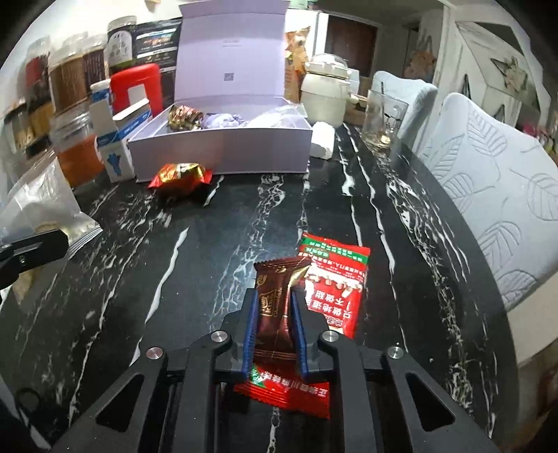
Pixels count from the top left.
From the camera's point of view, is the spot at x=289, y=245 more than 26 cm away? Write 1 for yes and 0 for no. 0
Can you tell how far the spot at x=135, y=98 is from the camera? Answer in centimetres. It's about 23.9 cm away.
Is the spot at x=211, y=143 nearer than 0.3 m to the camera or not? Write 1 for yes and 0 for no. 1
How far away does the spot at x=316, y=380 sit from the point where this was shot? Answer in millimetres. It's roughly 63 mm from the lens.
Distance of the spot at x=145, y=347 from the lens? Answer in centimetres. Around 10.8 cm.
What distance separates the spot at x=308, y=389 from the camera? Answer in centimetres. The depth is 9.5 cm.
